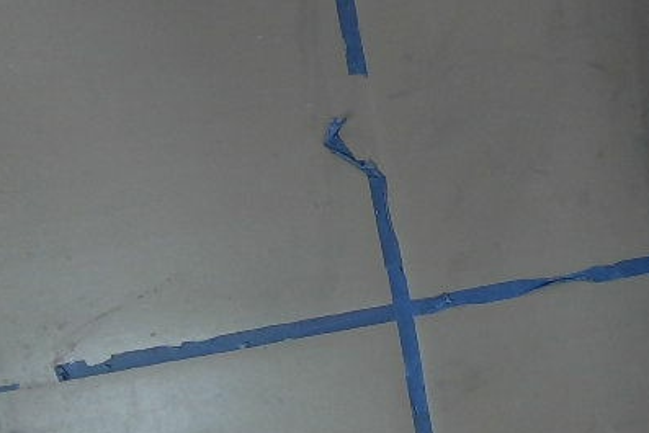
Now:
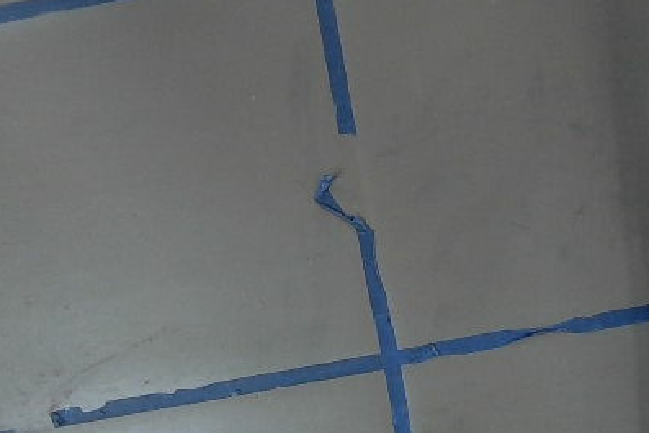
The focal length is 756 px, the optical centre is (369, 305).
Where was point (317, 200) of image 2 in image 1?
[327, 144]
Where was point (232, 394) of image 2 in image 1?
[241, 347]
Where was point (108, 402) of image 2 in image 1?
[113, 355]
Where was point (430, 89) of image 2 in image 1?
[445, 26]
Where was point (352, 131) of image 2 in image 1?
[362, 71]
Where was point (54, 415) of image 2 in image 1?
[59, 369]
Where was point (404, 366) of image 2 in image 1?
[417, 317]
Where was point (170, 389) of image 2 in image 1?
[177, 342]
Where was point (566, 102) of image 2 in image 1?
[587, 39]
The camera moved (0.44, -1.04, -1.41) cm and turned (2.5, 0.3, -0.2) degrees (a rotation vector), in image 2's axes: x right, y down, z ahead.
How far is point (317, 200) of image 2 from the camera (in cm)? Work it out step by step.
Match in image 1: (327, 144)
Lens distortion: small
Without the rotation = (327, 144) rotated by (-2.5, -0.3, 0.2) degrees = (324, 178)
Disparity in y = 178 - 200 = -22 px
Pixels from centre = 178 - 305 = -127 px
Depth = (focal length × move down - pixels from centre × move ahead) / disparity = (756 × (-1.04) - (-127) × (-1.41)) / (-22) = (-786.24 - 179.07) / (-22) = -965.31 / (-22) = 43.9 cm
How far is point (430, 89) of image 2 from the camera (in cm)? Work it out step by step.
Match in image 1: (445, 26)
Lens distortion: small
Without the rotation = (445, 26) rotated by (-2.5, -0.3, 0.2) degrees = (441, 63)
Disparity in y = 63 - 89 = -26 px
Pixels from centre = 63 - 305 = -242 px
Depth = (focal length × move down - pixels from centre × move ahead) / disparity = (756 × (-1.04) - (-242) × (-1.41)) / (-26) = (-786.24 - 341.22) / (-26) = -1127.46 / (-26) = 43.4 cm
